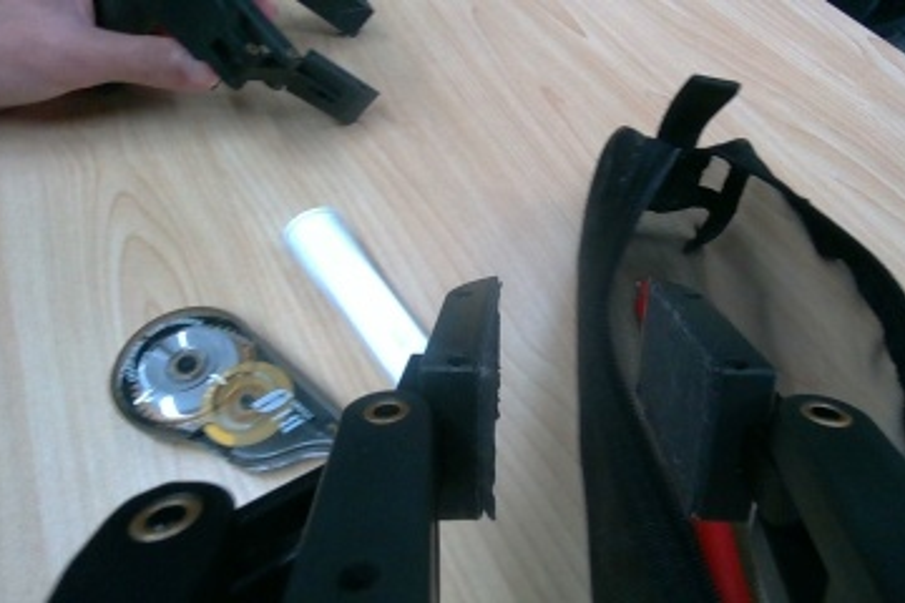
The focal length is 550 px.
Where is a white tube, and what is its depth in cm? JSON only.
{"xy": [323, 244], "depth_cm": 21.5}
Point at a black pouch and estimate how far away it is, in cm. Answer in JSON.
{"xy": [697, 222], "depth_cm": 25.6}
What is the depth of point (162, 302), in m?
0.222
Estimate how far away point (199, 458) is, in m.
0.190
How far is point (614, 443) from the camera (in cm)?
12.9
